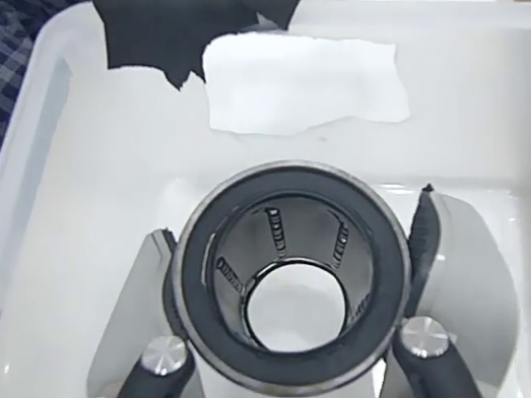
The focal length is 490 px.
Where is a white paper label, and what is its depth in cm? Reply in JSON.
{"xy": [309, 86], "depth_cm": 17.4}
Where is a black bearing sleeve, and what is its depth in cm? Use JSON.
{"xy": [292, 280], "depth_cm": 21.7}
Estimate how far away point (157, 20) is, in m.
0.155
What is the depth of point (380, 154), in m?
0.212
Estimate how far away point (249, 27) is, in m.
0.153
